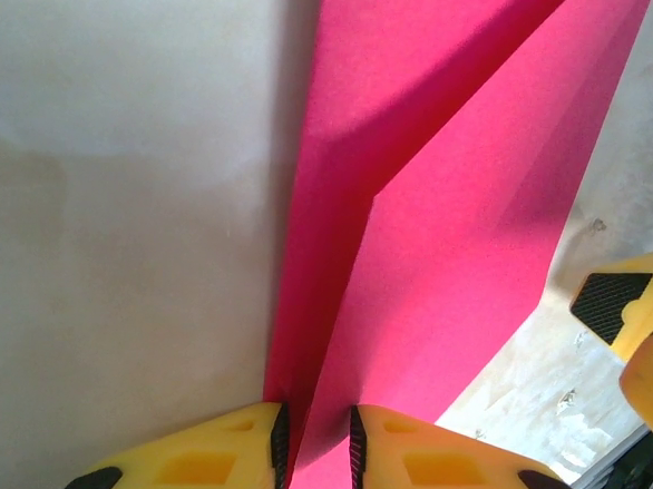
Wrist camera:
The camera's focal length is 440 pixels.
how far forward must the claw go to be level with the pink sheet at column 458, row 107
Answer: 15 millimeters.
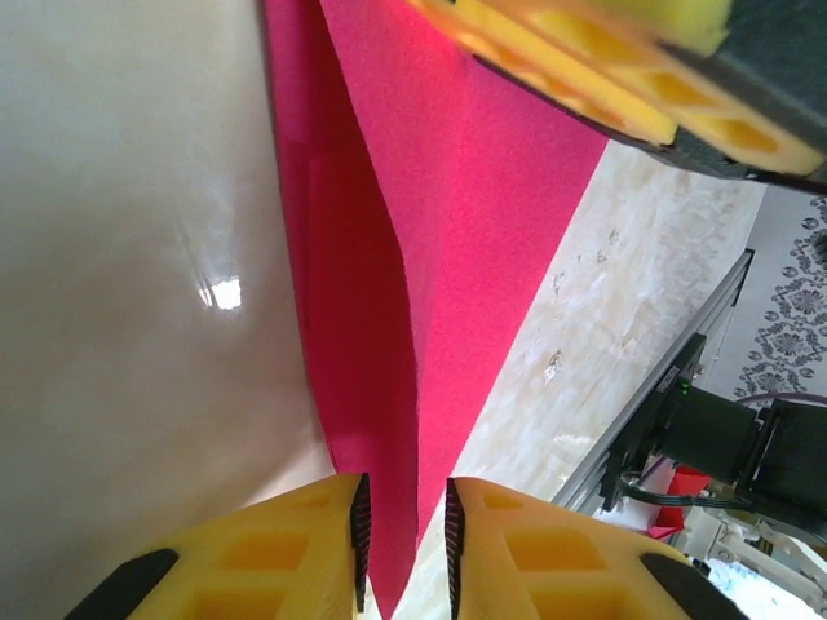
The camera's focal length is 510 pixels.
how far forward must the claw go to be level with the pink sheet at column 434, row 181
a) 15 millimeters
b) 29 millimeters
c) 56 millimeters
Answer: b
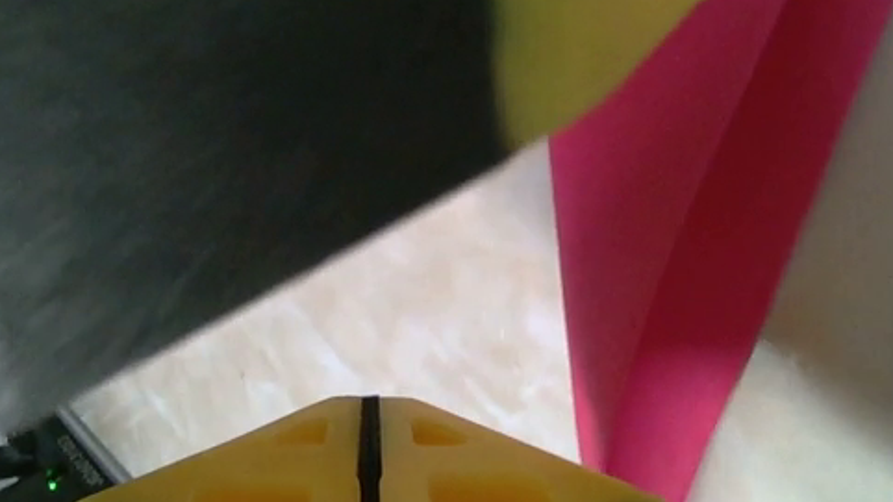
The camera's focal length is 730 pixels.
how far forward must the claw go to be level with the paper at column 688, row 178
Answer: 18 millimeters.
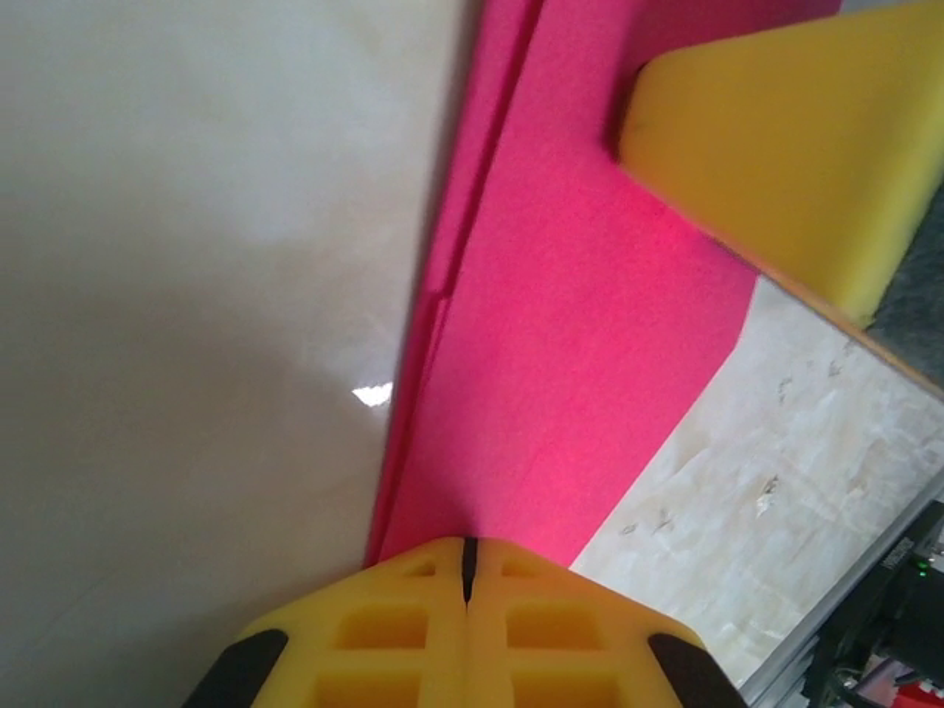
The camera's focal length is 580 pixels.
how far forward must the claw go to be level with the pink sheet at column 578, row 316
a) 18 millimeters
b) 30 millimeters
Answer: a
